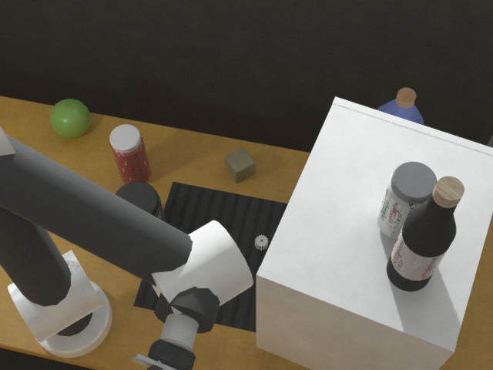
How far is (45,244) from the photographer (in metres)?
1.01

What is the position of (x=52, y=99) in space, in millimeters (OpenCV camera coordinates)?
(-567, -249, 2005)

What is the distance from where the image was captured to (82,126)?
1.42 meters

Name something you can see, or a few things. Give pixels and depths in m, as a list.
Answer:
- gear (261, 242): 1.312 m
- jar (404, 195): 0.854 m

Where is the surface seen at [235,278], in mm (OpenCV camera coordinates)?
(-15, 127, 927)

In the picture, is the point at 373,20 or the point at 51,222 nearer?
the point at 51,222

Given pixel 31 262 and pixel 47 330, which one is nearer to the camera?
pixel 31 262

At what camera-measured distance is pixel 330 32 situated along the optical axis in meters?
1.50

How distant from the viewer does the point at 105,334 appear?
1.23m

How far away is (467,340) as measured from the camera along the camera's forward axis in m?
1.23

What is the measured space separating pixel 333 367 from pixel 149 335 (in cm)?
33.9

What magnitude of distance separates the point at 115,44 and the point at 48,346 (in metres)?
0.81

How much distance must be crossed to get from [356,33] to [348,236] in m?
0.67

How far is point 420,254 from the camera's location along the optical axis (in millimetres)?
817

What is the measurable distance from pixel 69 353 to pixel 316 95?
0.87 metres

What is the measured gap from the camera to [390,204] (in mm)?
888

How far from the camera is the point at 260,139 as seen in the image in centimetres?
193.7

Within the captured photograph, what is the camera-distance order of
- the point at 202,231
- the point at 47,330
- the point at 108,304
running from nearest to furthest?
the point at 202,231 < the point at 47,330 < the point at 108,304
